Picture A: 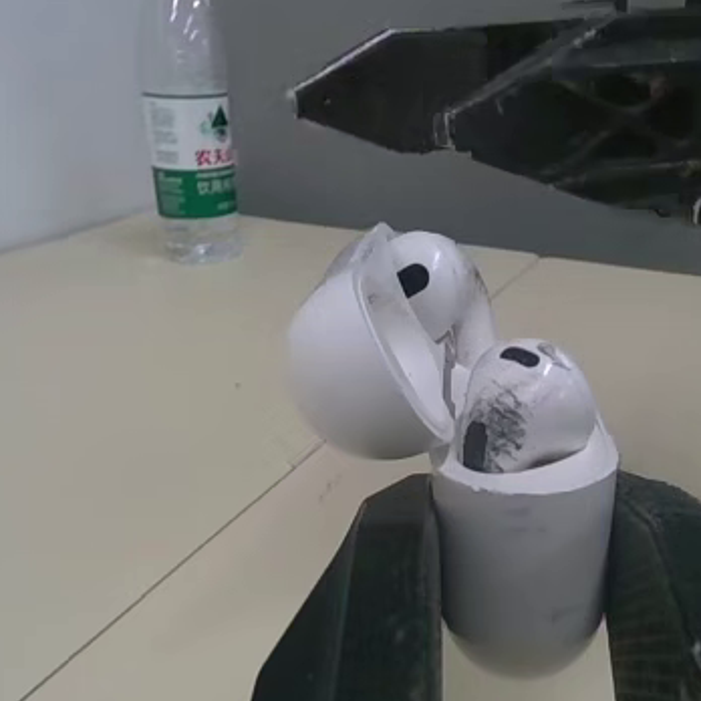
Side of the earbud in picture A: right.
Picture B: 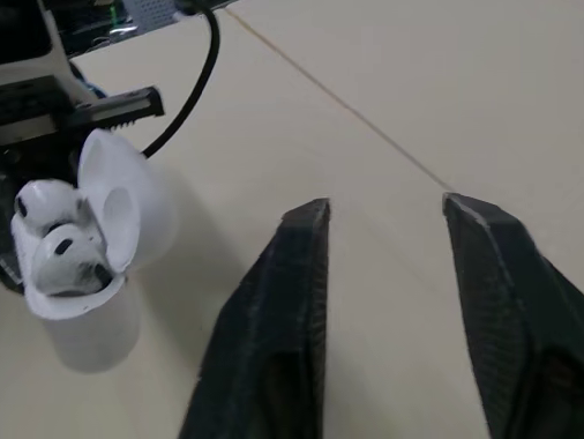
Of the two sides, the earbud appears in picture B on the left.
